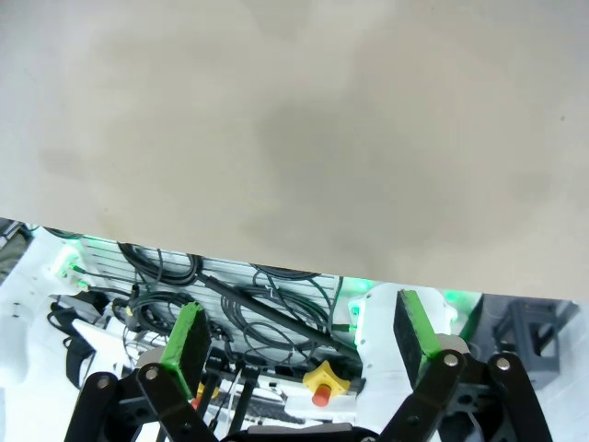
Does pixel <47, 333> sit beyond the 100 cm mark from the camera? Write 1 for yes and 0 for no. 1
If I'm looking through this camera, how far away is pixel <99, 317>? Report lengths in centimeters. That's 82.8 cm.
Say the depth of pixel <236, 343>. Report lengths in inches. Estimated at 30.8 in.
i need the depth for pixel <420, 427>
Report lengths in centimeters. Looks like 6.7 cm.
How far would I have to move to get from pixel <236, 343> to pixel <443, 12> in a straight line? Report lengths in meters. About 0.786 m.
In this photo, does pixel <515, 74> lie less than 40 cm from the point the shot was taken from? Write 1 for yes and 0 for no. 1
